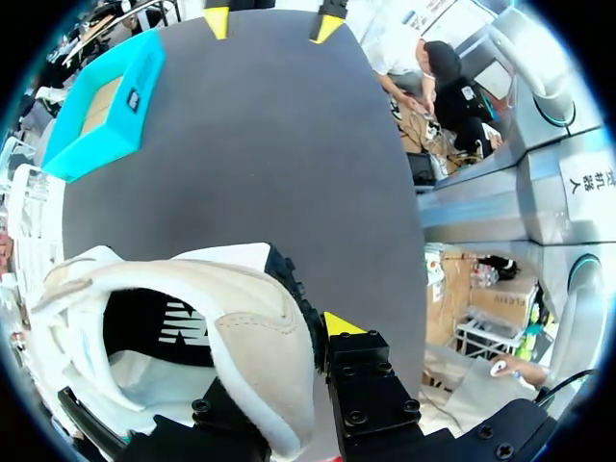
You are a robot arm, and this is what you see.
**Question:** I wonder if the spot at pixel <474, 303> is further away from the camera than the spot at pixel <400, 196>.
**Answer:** yes

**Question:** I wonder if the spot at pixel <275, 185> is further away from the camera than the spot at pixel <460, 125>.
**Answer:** no

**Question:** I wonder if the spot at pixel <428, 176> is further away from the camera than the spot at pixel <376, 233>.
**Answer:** yes

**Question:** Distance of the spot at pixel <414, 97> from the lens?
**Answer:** 1.001 metres

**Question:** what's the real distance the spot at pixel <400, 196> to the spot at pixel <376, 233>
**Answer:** 0.116 metres

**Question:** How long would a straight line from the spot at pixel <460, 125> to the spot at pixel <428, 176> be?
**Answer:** 1.051 metres

